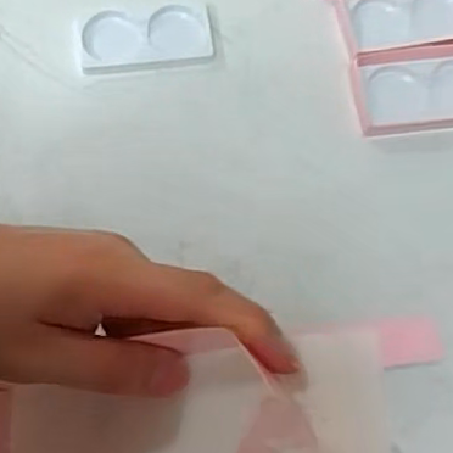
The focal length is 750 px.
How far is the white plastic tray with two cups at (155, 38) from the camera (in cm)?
77.1
